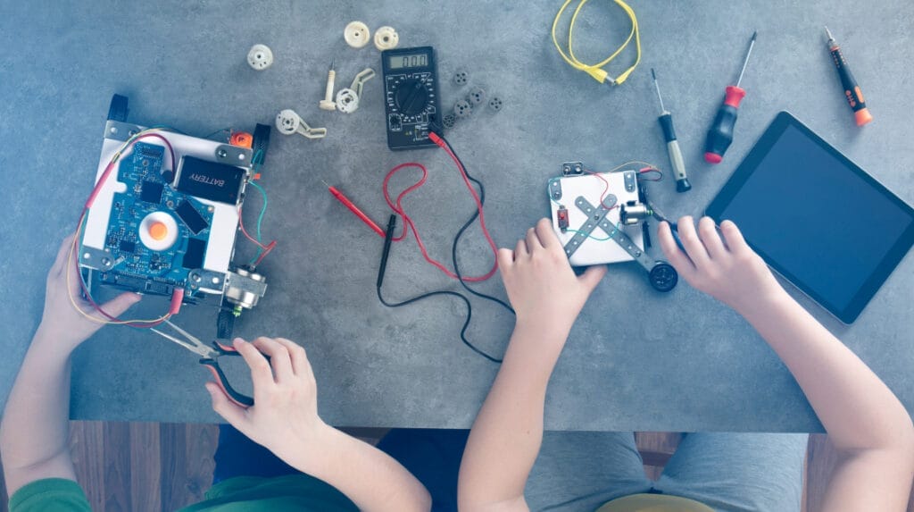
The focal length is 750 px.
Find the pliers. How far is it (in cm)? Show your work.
Pixel: (210, 359)
Opposite edges: (165, 320), (253, 401)
Apparent size = √((253 - 165)² + (401 - 320)²) = 120 px
Actual size ≈ 14.5 cm
Distance from the camera = focal length × actual size / apparent size = 750 × 14.5 / 120 = 90.6 cm
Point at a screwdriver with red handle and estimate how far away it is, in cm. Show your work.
Pixel: (727, 116)
Opposite edges: (710, 163), (756, 32)
Apparent size = √((756 - 710)² + (163 - 32)²) = 139 px
Actual size ≈ 16.8 cm
Distance from the camera = focal length × actual size / apparent size = 750 × 16.8 / 139 = 90.6 cm
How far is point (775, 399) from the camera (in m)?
0.93
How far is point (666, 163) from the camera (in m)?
0.94
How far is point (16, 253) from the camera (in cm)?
96.0
